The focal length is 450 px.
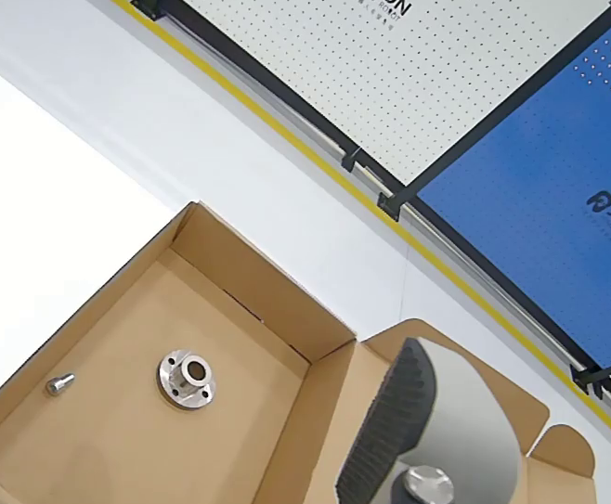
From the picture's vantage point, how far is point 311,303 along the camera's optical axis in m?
0.442

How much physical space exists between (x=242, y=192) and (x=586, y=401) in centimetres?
179.2

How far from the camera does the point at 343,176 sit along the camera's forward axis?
6.459ft

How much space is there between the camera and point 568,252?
1.976 metres

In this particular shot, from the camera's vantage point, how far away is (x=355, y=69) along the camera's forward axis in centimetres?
173.9

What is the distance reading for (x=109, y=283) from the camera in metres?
0.305

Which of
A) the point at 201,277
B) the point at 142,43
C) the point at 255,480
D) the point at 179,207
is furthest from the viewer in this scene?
the point at 142,43

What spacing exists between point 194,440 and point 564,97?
175.2cm

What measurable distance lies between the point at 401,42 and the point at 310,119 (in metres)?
0.385

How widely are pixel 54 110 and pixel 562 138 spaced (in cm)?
163.9

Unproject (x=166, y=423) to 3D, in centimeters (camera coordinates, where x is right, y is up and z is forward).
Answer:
(-10.8, -13.6, 33.2)

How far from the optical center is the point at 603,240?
193.4 cm

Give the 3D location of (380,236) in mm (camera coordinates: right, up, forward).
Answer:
(270, 51, 1883)

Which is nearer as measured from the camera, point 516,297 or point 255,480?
point 255,480

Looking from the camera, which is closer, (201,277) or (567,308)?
(201,277)

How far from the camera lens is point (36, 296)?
0.316 m

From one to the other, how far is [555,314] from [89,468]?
7.184ft

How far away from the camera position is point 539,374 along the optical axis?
6.778 ft

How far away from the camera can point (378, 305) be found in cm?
161.2

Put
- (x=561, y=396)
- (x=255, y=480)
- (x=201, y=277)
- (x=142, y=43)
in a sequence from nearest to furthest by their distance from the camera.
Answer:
(x=255, y=480) < (x=201, y=277) < (x=142, y=43) < (x=561, y=396)

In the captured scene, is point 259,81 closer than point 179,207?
No

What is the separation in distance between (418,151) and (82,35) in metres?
1.263

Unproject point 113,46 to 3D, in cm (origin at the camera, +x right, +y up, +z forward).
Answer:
(-66.4, 72.3, 155.1)
